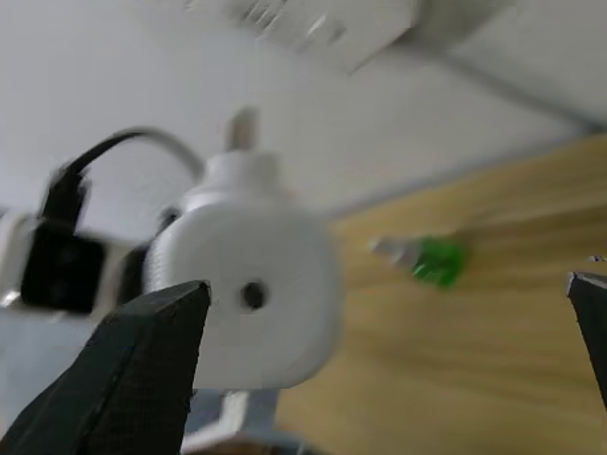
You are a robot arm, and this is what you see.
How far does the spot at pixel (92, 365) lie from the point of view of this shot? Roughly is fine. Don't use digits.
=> seven centimetres
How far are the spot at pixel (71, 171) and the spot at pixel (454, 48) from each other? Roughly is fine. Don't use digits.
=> twenty-six centimetres
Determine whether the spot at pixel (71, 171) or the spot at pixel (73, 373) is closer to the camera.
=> the spot at pixel (73, 373)
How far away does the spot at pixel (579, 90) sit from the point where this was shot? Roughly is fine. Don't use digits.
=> thirty-seven centimetres
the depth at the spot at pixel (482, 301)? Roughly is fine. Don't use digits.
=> forty centimetres
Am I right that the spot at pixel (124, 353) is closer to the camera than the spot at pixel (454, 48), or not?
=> yes
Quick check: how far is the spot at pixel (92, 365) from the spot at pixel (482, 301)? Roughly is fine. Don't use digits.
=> thirty-seven centimetres
